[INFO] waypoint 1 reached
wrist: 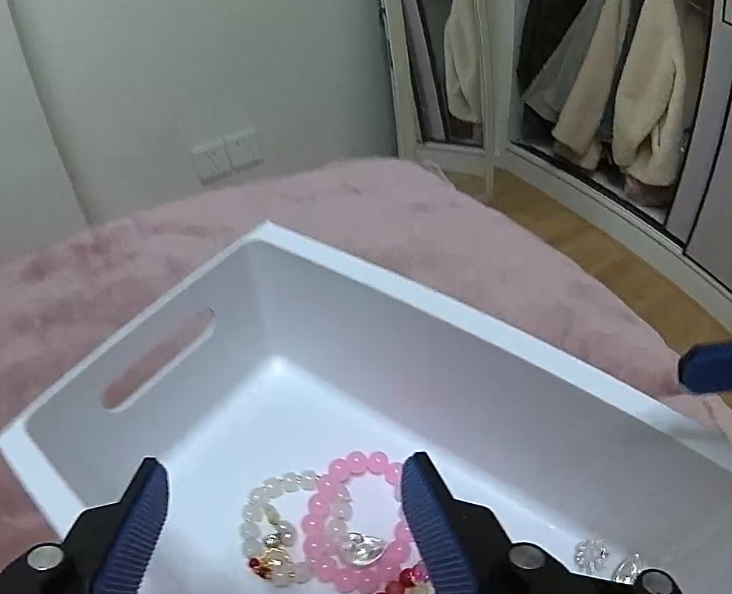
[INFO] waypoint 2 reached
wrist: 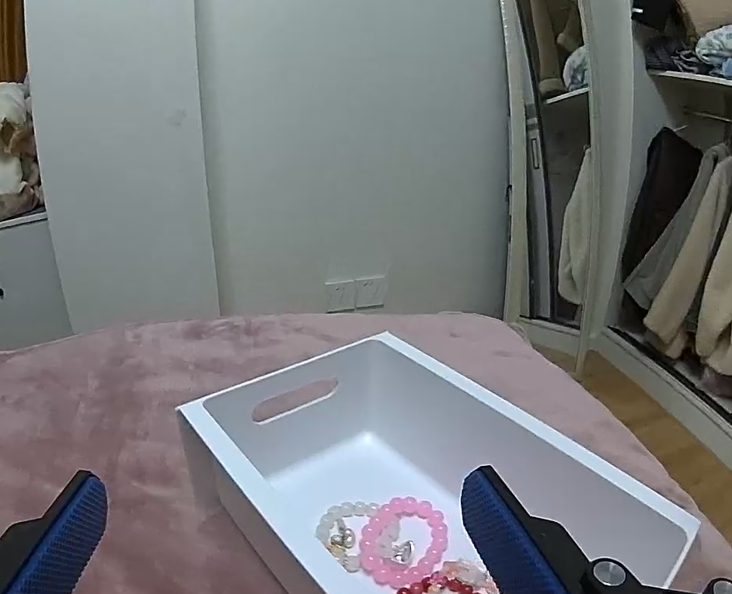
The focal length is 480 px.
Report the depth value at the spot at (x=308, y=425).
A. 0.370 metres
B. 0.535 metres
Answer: A.
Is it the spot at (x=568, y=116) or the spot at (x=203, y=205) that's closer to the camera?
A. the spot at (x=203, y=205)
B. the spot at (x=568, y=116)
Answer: A.
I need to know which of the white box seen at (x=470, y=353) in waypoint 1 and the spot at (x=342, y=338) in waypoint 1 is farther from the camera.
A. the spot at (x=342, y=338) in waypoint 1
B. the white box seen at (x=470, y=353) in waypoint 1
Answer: A.
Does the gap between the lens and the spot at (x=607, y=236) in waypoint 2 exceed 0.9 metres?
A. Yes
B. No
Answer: A.
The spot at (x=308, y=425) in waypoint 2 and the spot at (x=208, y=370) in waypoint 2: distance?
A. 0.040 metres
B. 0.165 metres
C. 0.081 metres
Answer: B.
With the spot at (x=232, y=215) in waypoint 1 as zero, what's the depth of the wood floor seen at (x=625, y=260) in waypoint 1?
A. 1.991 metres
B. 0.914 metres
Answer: B.
